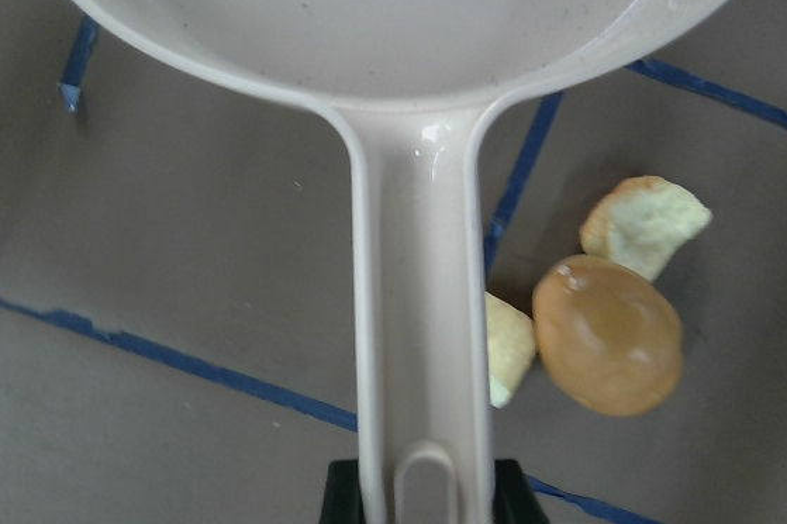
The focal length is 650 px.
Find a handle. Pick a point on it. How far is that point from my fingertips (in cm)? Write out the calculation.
Where the fingertips would meet: pixel (422, 500), depth ~ 16.0 cm
Handle: pixel (417, 226), depth ~ 15.8 cm
Forward = object depth - fingertip depth = 15.8 - 16.0 = -0.2 cm
Right of the fingertips ~ -0.1 cm
Down from the fingertips ~ -6.7 cm
Straight-line distance = sqrt(forward**2 + right**2 + down**2) = sqrt((-0.2)**2 + (-0.1)**2 + (-6.7)**2) = 6.7 cm
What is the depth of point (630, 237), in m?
0.374
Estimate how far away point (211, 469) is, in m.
0.425
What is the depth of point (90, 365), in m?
0.416
